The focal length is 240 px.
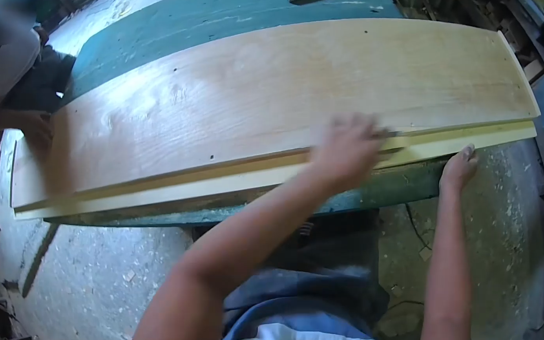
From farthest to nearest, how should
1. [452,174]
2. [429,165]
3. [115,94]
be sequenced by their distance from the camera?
[115,94], [429,165], [452,174]

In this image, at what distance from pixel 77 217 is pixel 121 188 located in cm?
21.9

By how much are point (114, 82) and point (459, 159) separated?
0.833m

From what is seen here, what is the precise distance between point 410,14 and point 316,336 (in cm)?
194.7

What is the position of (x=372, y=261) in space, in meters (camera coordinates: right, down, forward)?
(0.241, 0.222, 0.515)

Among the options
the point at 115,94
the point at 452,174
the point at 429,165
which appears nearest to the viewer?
the point at 452,174

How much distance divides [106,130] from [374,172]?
614 mm

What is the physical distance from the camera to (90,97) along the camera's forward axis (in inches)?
20.57

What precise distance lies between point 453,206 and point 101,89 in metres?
0.882

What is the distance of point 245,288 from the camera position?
0.472 m

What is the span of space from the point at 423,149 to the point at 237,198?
378mm

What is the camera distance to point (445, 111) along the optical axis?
405mm

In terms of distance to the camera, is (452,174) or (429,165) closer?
(452,174)

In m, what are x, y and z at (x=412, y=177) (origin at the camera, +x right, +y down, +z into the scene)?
(0.279, 0.015, 0.423)

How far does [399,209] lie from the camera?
104.3 cm

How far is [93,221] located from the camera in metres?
0.490

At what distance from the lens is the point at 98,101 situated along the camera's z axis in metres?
0.510

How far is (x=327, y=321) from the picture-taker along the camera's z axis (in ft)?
1.080

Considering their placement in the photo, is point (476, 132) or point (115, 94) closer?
point (476, 132)

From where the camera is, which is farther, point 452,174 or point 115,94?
point 115,94

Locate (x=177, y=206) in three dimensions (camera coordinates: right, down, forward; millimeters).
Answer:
(-190, 74, 455)

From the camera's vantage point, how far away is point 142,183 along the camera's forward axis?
448 millimetres

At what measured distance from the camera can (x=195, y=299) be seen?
0.257 metres
